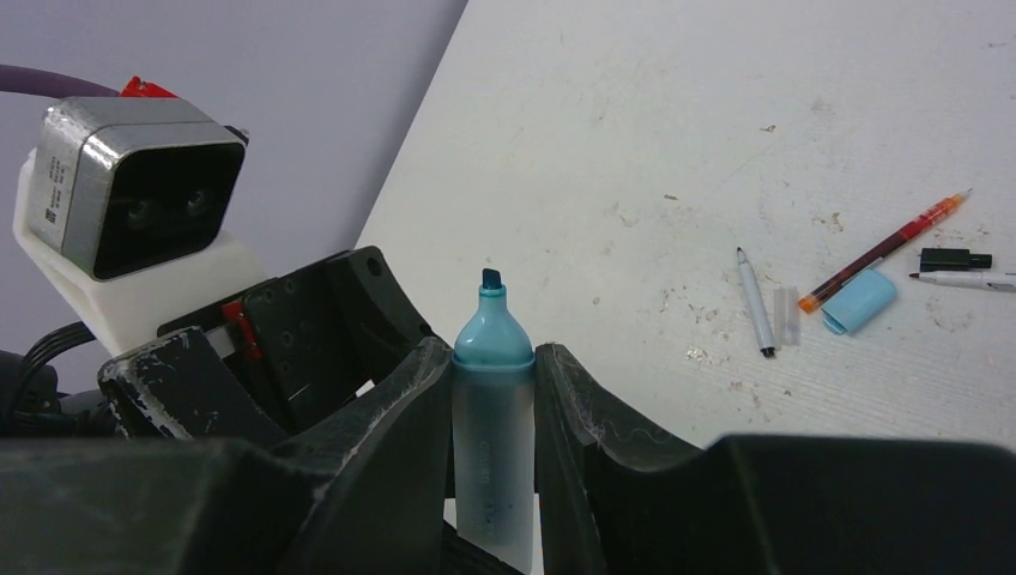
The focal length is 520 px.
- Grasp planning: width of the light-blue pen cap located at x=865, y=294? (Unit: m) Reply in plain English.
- The width across the light-blue pen cap located at x=865, y=294 works out to 0.025 m.
